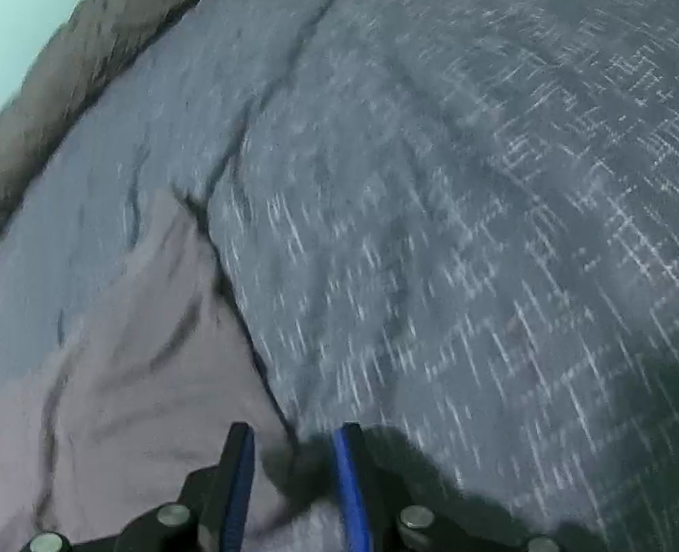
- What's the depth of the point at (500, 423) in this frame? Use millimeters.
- 105 mm
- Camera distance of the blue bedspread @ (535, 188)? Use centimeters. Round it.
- 13 cm
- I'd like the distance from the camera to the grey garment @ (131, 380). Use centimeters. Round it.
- 21 cm
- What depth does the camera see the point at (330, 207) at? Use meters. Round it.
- 0.19 m
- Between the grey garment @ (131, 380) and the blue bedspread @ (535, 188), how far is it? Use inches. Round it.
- 9 in
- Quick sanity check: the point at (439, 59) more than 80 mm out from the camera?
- yes
